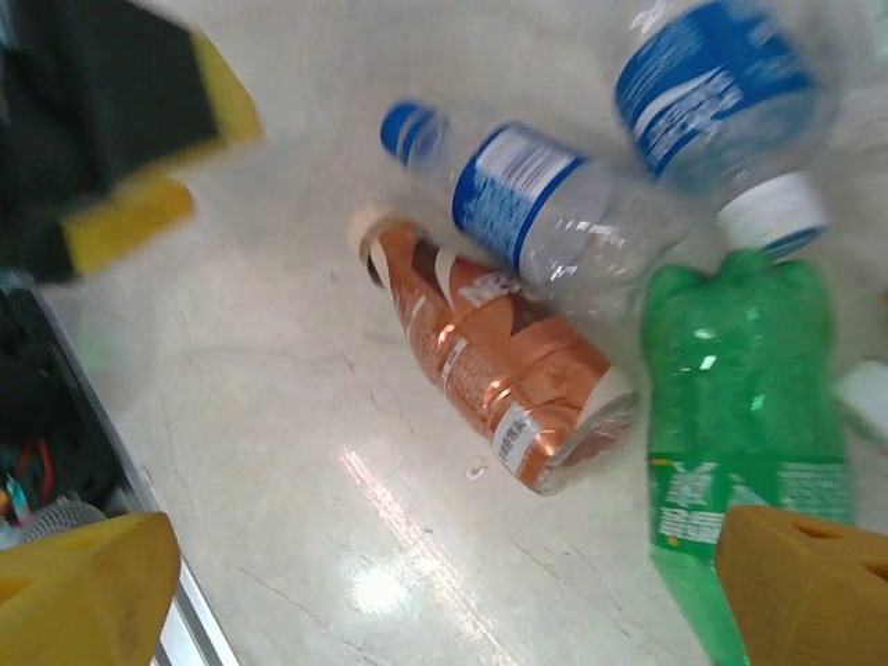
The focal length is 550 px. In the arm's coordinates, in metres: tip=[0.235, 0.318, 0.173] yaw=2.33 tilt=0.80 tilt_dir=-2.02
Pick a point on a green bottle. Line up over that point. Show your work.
Green bottle: at (736, 339)
Where the gripper would land: (575, 509)
Offset right in the image ≈ 0.064 m
Offset up in the image ≈ 0.055 m
Image right, in the arm's axes = (cos(yaw), sin(yaw)) = (cos(2.33), sin(2.33)) = (-0.688, 0.725)
Image up, in the arm's axes = (-sin(yaw), cos(yaw)) = (-0.725, -0.688)
Move = offset right * image right + offset up * image up = 0.064 * (-0.688, 0.725) + 0.055 * (-0.725, -0.688) = (-0.084, 0.009) m
Goal = tip + move = (0.235, 0.318) + (-0.084, 0.009) = (0.151, 0.327) m
Distance to move = sqrt((-0.084)^2 + 0.009^2) = 0.084 m
Lined up before moving (within 0.02 m)? 0.084 >= 0.02, so no
